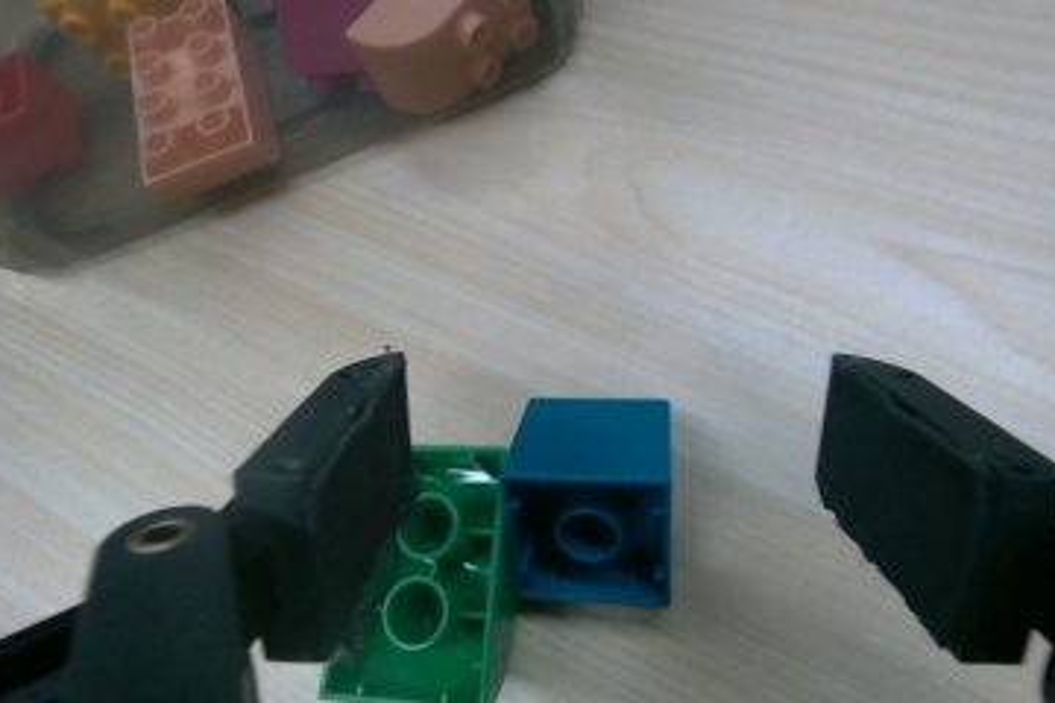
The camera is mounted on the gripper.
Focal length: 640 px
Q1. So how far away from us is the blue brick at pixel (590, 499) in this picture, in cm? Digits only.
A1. 12.2

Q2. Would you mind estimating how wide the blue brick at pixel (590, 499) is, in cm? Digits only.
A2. 3.0

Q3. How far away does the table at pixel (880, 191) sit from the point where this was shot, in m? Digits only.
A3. 0.164

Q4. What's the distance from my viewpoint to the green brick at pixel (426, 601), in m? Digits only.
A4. 0.125

